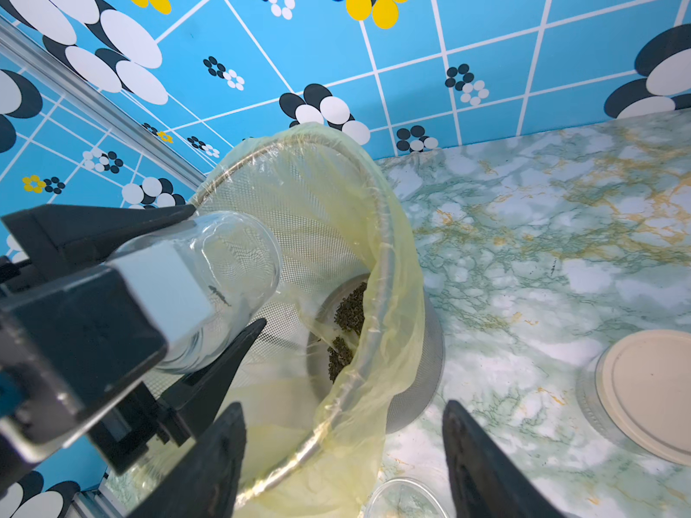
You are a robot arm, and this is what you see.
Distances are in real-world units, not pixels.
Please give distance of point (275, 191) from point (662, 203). My estimate is 45.6 centimeters.
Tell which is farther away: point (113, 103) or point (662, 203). Point (113, 103), it's more distant.
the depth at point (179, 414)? It's 15.6 centimeters away.
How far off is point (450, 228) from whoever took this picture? It's about 46.1 centimeters away.
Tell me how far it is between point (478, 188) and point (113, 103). Best guess: 79.2 centimeters.
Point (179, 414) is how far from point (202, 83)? My estimate is 56.8 centimeters.
